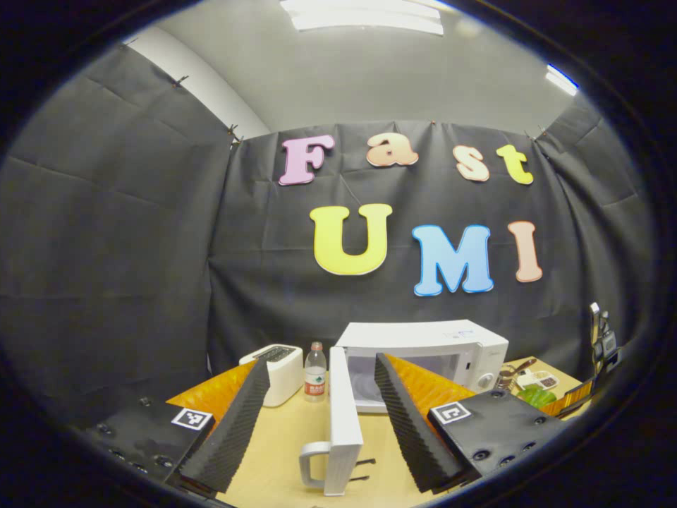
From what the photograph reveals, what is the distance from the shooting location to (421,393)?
8.8 centimetres

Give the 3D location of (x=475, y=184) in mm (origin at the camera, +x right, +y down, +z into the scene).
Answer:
(694, -392, 929)

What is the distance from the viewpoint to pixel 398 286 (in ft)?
2.84

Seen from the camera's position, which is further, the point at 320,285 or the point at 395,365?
the point at 320,285

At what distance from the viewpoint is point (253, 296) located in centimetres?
90.5

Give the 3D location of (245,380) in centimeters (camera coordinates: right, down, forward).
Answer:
(-5.1, 8.2, 10.1)

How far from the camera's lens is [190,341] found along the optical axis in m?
0.74

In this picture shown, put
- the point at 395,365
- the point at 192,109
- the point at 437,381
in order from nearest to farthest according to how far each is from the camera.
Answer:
1. the point at 437,381
2. the point at 395,365
3. the point at 192,109

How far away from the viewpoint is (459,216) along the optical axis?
2.958 ft

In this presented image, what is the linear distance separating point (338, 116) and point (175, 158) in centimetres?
215.4

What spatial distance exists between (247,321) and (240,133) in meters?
1.45

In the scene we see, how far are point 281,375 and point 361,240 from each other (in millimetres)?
648

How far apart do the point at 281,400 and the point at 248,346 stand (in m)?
0.43

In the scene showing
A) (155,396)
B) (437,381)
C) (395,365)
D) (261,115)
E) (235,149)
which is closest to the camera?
(437,381)

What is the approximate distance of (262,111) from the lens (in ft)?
7.06

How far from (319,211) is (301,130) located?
706mm

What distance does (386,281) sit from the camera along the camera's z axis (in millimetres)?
877

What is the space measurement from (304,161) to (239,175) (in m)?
0.37

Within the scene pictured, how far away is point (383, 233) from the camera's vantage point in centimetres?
91.5

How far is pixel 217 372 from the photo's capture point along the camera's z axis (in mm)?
847

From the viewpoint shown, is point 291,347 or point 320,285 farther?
point 320,285

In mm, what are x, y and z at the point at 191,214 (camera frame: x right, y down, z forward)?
(-660, -208, 851)

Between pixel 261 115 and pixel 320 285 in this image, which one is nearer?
pixel 320 285
